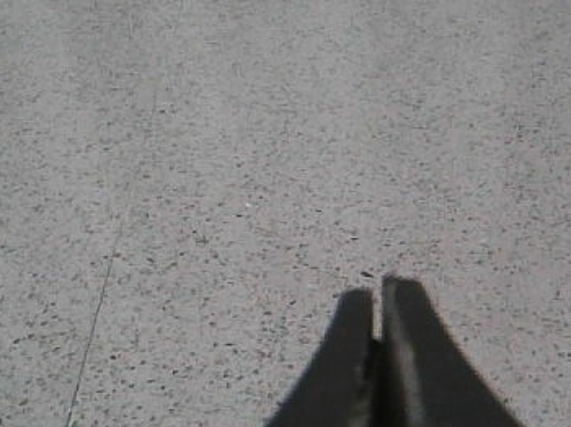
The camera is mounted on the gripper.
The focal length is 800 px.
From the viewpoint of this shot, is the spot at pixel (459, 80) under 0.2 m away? no
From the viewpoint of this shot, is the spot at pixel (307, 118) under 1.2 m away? yes
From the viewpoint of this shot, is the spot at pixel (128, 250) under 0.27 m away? no
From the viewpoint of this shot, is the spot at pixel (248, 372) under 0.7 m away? yes
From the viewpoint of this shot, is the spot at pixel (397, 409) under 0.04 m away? no
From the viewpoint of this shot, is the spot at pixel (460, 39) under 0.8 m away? yes
